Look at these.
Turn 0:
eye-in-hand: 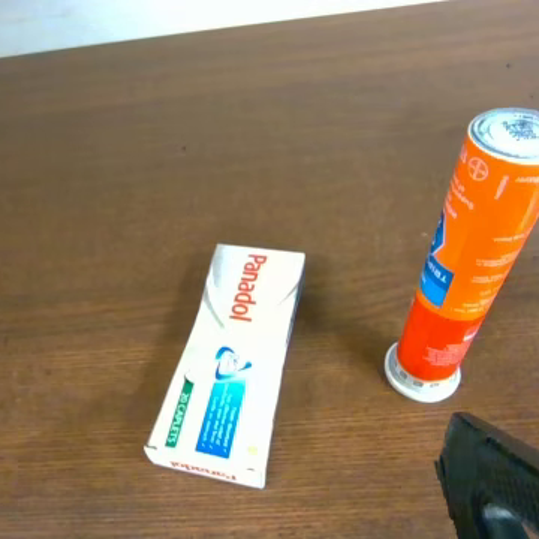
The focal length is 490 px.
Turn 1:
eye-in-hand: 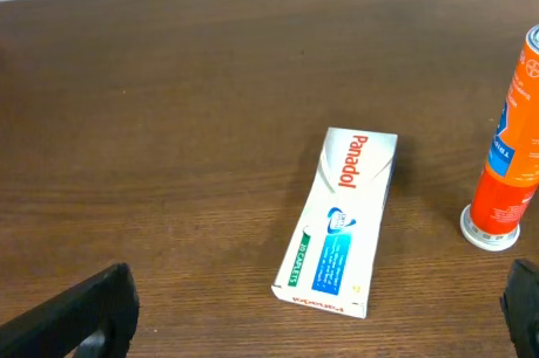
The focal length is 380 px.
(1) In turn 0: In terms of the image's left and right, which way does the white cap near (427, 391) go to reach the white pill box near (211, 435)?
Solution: left
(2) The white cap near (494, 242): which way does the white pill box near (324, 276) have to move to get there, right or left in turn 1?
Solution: right
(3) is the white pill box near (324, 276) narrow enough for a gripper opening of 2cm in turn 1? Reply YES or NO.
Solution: NO
